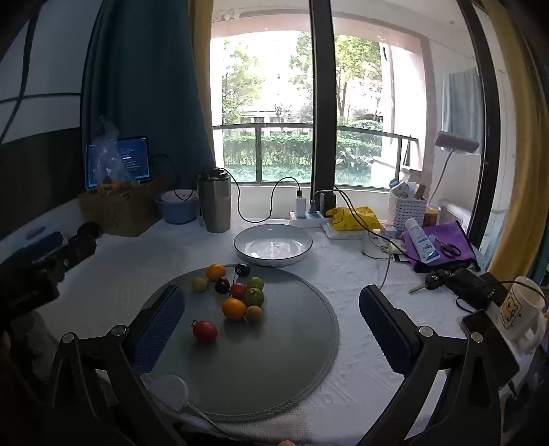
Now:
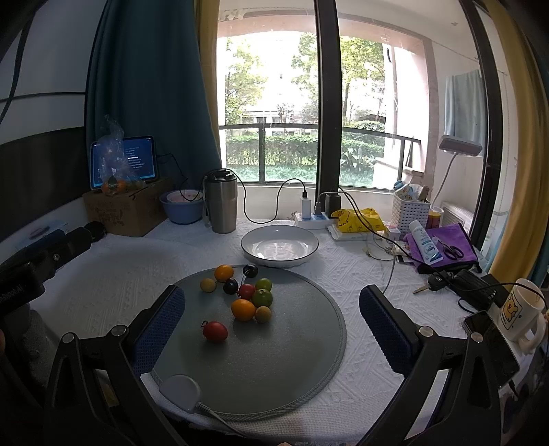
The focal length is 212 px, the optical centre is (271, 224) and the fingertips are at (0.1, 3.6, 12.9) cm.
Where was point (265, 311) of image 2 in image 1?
[256, 310]
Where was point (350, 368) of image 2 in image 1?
[343, 369]
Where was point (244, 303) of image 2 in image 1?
[234, 302]
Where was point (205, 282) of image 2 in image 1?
[196, 281]
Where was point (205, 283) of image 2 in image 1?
[196, 282]
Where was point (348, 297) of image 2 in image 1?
[342, 297]
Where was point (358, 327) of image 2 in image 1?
[352, 327]
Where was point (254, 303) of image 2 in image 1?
[245, 302]
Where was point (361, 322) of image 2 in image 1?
[356, 322]
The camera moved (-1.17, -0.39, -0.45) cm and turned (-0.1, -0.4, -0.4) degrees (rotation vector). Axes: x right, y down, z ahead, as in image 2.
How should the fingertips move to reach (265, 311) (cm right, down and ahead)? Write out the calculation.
In image 1: (256, 310)
Lens distortion: small
Corrected for the turn = (256, 310) rotated by (0.1, 0.4, 0.4) degrees = (257, 309)
Shift in x = 257 − 265 = -8 px, too small to triangulate
Depth ≈ 28.9 cm
Right of the camera ≈ -0.9 cm
Down from the camera ≈ 12.6 cm
Offset = (right, down, depth) − fingertips = (-0.9, 12.6, 28.9) − (0.1, 3.6, 12.9) = (-1.0, 9.0, 16.0) cm
Between the fingers? no
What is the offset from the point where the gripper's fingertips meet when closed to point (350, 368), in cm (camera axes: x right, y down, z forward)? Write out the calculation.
In image 1: (343, 369)
Lens distortion: too large to triangulate
Depth ≈ 20.9 cm
Right of the camera ≈ 10.0 cm
Down from the camera ≈ 18.3 cm
Offset = (right, down, depth) − fingertips = (10.0, 18.3, 20.9) − (0.1, 3.6, 12.9) = (9.9, 14.7, 8.0) cm
Between the fingers? no
